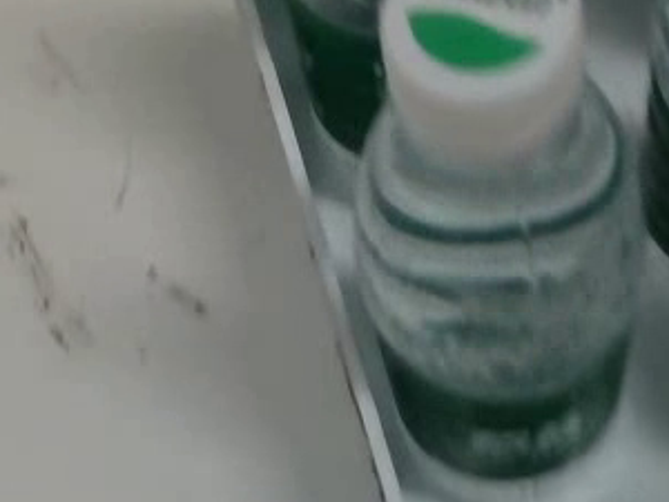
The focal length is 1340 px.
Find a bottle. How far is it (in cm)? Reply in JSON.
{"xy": [496, 206], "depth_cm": 23.4}
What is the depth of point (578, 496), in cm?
37.0
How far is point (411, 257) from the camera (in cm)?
25.0
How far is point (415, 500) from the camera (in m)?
0.37
